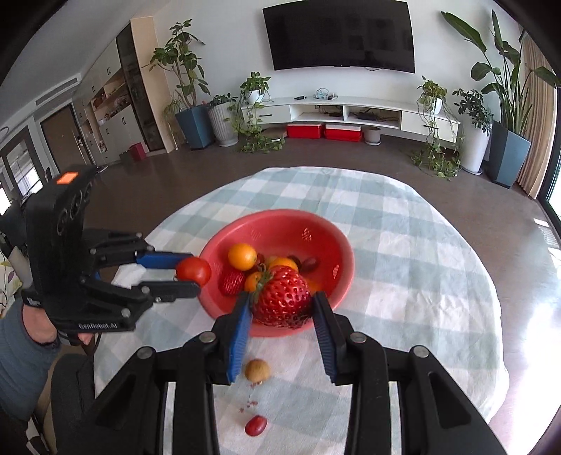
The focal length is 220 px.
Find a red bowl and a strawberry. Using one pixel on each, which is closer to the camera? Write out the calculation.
Red bowl: pixel (275, 232), depth ≈ 32.7 cm
Strawberry: pixel (281, 296), depth ≈ 10.2 cm
Compare the depths: 10.2 < 32.7
Closer: strawberry
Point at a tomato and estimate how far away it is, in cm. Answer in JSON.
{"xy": [191, 269], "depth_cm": 17.4}
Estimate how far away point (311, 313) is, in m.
0.112
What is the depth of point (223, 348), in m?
0.071
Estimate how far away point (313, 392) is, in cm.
18.7
